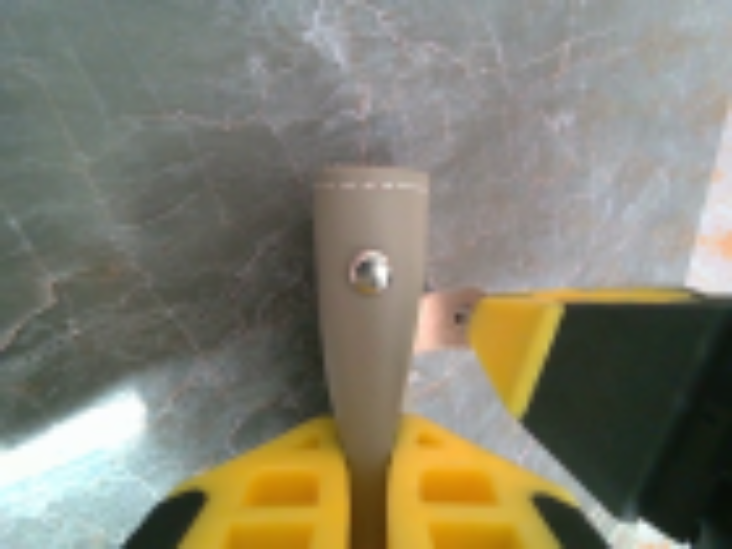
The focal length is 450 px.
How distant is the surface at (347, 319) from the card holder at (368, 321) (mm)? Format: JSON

{"answer_mm": 3}

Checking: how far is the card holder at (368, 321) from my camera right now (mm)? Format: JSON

{"answer_mm": 69}

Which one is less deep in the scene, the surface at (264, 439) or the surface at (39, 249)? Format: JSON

{"answer": "surface at (39, 249)"}

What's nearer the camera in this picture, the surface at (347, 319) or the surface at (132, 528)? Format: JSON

{"answer": "surface at (347, 319)"}

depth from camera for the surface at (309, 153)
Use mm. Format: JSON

{"answer_mm": 119}

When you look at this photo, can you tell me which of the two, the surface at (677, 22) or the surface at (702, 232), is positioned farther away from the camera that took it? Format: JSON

{"answer": "surface at (702, 232)"}

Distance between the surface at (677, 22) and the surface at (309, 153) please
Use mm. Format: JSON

{"answer_mm": 301}

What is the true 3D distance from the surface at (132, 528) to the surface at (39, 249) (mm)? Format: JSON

{"answer_mm": 71}

